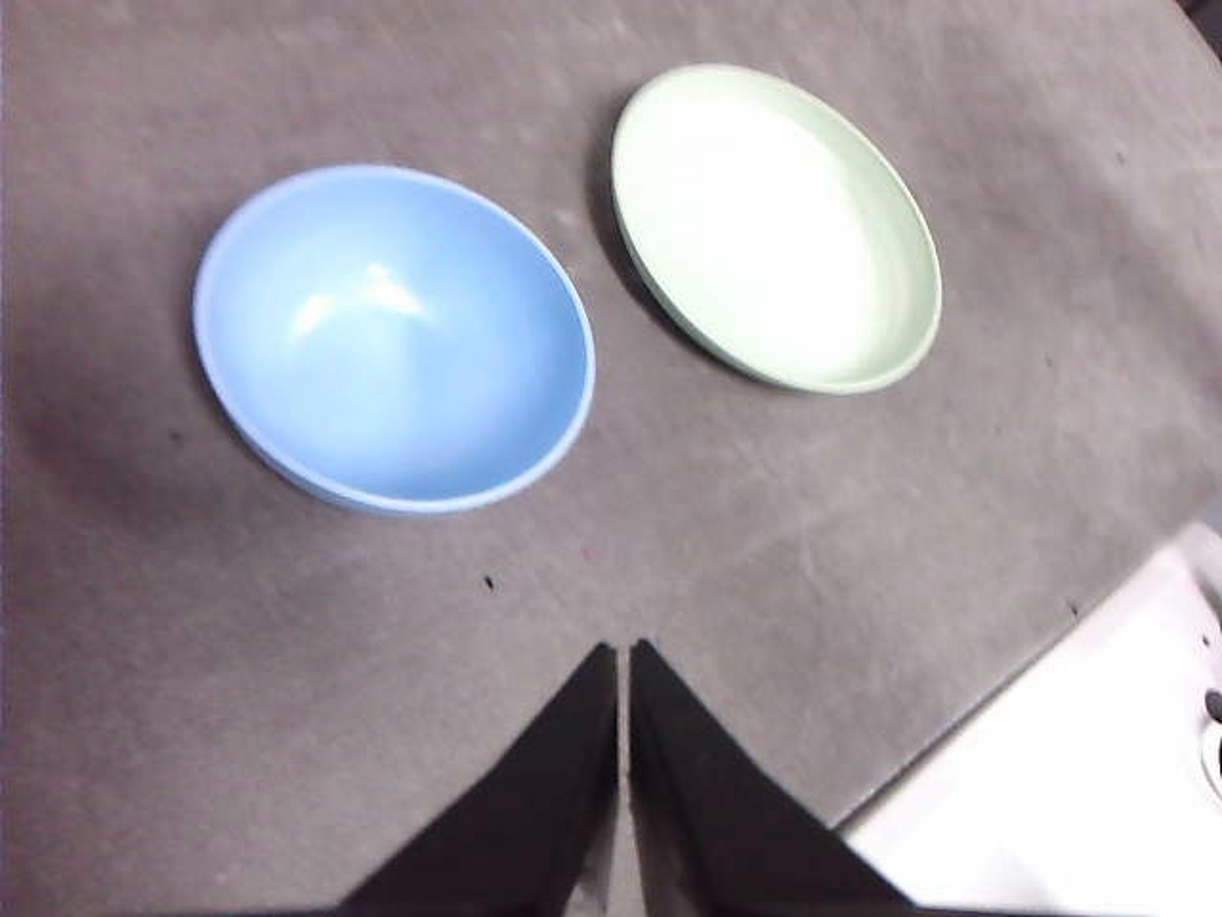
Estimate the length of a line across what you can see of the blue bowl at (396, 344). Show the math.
Actual span ≈ 13.8 cm
Edge pixels: (197, 339), (590, 339)
Span in the image = 590 − 197 = 393 px
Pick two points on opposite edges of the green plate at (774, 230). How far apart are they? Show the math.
Actual span ≈ 19.8 cm
Edge pixels: (636, 94), (909, 367)
Span in the image = √((909 − 636)² + (367 − 94)²) = 386 px
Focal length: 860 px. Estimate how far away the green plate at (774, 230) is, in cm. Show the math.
Distance from the camera = focal length × actual span / span in the image = 860 × 19.8 / 386 = 44.1 cm
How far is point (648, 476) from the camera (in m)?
0.387
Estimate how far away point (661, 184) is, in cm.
45.2
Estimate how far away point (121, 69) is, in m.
0.357
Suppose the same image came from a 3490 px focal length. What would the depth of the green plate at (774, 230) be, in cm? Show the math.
Distance from the camera = focal length × actual span / span in the image = 3490 × 19.8 / 386 = 179.0 cm
